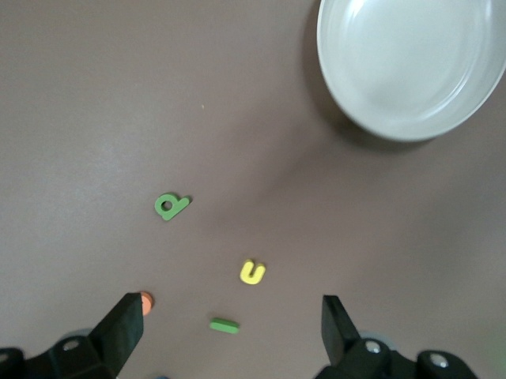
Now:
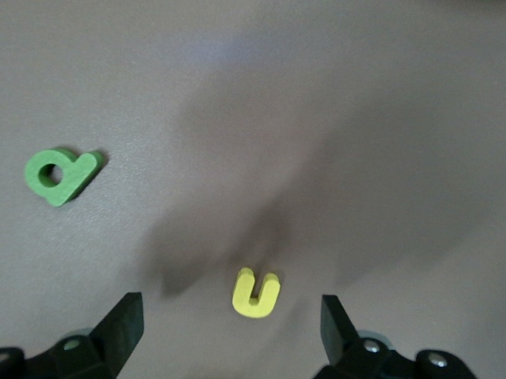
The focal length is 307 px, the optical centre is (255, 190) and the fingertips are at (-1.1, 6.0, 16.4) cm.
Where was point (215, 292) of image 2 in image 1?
[232, 270]
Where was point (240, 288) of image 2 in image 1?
[245, 268]
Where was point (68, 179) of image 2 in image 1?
[174, 208]
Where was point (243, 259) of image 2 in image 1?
[248, 255]
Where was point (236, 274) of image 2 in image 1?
[244, 261]
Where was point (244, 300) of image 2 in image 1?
[246, 274]
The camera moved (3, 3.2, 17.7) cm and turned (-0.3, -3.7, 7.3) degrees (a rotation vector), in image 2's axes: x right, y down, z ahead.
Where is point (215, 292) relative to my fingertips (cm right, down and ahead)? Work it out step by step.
Same point in image 1: (232, 270)
Lens distortion: small
With the camera's turn undone = (232, 270) rotated by (0.3, 3.7, -7.3) degrees = (262, 269)
Shift in x = 262 - 215 = 47 px
Pixels from centre = 262 - 255 = 7 px
Depth = (focal length * move right - pixels from centre * move ahead) / shift = (307 * 3 - 7 * 17.7) / 47 = (921 - 123.9) / 47 = 797.1 / 47 = 17.0 cm
Right of the camera = (x - centre x) * depth / focal length = (215 - 255) * 17.0 / 307 = -2.2 cm
Down from the camera = (y - centre y) * depth / focal length = (292 - 190) * 17.0 / 307 = 5.6 cm
From the fingertips = (right, down, depth) - fingertips = (-2.2, 5.6, 17.0) - (-1.1, 6.0, 16.4) = (-1.1, -0.4, 0.6) cm
Between the fingers? maybe
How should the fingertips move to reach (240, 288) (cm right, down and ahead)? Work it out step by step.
Same point in image 1: (245, 268)
Lens distortion: small
With the camera's turn undone = (245, 268) rotated by (0.3, 3.7, -7.3) degrees = (275, 266)
Shift in x = 275 - 240 = 35 px
Pixels from centre = 275 - 255 = 20 px
Depth = (focal length * move right - pixels from centre * move ahead) / shift = (307 * 3 - 20 * 17.7) / 35 = (921 - 354) / 35 = 567 / 35 = 16.2 cm
Right of the camera = (x - centre x) * depth / focal length = (240 - 255) * 16.2 / 307 = -0.8 cm
Down from the camera = (y - centre y) * depth / focal length = (288 - 190) * 16.2 / 307 = 5.2 cm
From the fingertips = (right, down, depth) - fingertips = (-0.8, 5.2, 16.2) - (-1.1, 6.0, 16.4) = (0.3, -0.8, -0.2) cm
Between the fingers? yes
